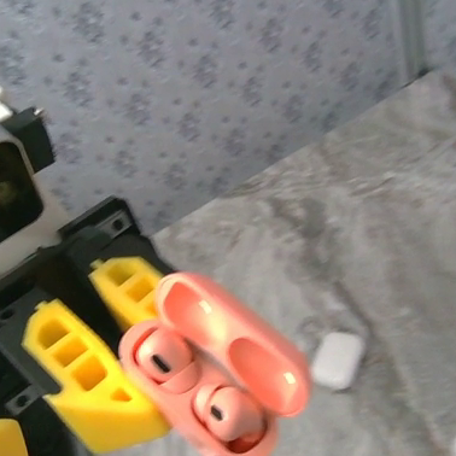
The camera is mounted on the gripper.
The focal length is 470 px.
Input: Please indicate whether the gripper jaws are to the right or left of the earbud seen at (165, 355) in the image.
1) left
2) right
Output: 2
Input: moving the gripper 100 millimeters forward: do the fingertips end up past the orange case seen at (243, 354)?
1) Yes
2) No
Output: 1
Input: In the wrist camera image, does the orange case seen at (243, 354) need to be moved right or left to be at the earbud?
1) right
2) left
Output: 2
